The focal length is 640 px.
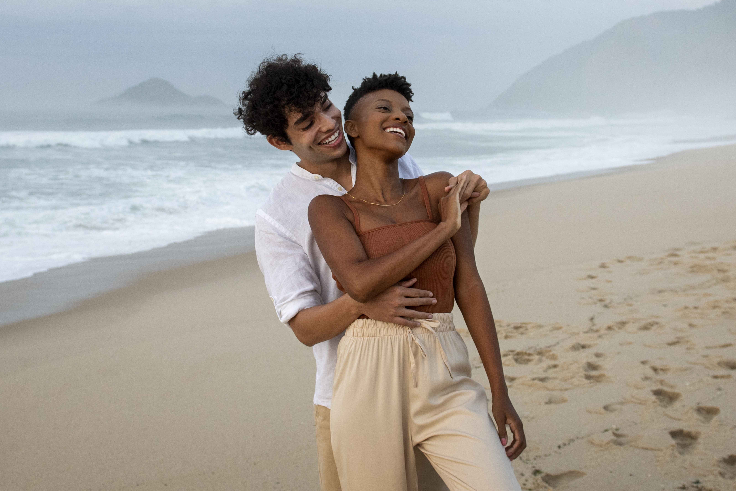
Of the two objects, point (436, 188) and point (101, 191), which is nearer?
point (436, 188)

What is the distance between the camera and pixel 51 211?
32.5 feet

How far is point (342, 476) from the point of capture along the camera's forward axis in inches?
68.7

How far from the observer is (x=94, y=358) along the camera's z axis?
182 inches

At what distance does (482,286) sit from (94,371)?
344cm

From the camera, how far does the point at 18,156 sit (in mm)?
17922

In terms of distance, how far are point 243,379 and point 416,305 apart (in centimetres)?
272

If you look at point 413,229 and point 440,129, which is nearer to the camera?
point 413,229

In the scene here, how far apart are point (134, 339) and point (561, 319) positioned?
328cm

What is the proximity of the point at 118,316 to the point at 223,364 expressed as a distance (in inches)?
61.6

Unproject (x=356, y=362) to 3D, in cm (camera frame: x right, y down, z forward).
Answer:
(-3, 32, 173)

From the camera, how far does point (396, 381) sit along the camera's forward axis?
1684 mm

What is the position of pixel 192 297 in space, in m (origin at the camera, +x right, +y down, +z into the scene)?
(-1.63, 0.48, 5.96)

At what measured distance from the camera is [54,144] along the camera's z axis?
21807mm

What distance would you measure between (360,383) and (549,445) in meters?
1.84

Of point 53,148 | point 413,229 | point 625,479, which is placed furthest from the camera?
point 53,148

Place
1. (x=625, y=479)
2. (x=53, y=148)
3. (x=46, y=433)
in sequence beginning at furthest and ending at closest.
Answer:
(x=53, y=148) > (x=46, y=433) > (x=625, y=479)

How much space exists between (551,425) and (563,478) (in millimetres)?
462

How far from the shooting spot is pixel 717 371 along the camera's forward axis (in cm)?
366

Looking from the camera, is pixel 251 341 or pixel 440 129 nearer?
pixel 251 341

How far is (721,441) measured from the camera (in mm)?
2978

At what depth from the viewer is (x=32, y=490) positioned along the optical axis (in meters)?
3.08

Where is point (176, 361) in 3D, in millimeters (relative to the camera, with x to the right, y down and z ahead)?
(-1349, 820, 4526)
